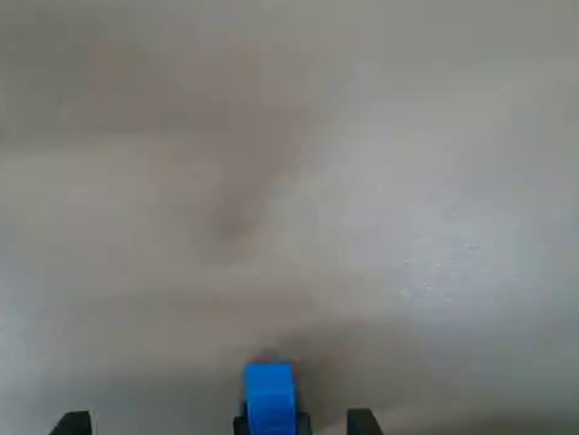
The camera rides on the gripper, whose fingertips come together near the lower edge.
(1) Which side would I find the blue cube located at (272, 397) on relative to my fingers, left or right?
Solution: right
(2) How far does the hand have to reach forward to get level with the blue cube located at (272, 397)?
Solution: 1.2 inches
